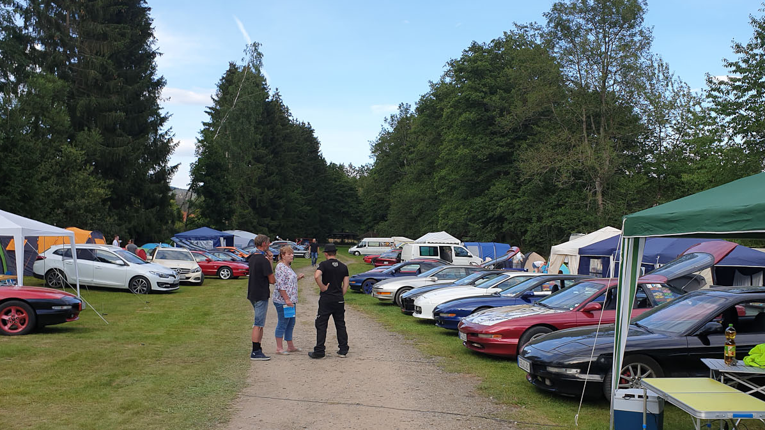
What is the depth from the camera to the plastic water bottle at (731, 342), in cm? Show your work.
Opposite edges: (730, 323), (731, 366)
Physical size parallel to the image plane: about 40.2 cm
Size in pixels = sqrt((731 - 730)^2 + (366 - 323)^2) = 43 px
Focal length: about 650 px
Depth = focal length * physical size / size in pixels = 650 * 40.2 / 43 = 607.7 cm
